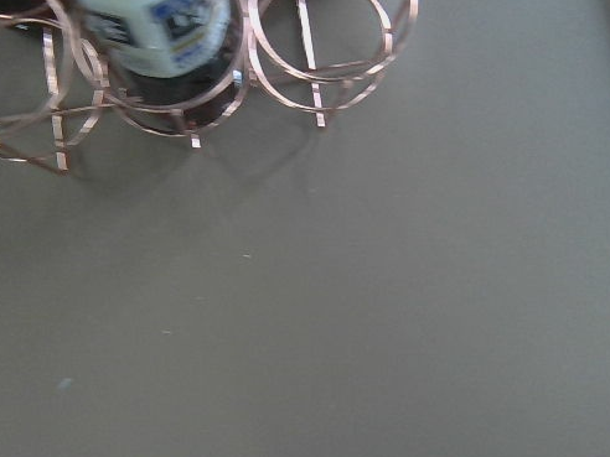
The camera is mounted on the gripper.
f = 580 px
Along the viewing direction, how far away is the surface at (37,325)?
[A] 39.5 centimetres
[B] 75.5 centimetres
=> [A]
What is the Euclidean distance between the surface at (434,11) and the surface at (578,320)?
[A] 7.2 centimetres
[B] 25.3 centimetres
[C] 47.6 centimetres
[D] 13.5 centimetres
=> [B]
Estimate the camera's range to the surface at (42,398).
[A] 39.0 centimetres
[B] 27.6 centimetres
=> [A]
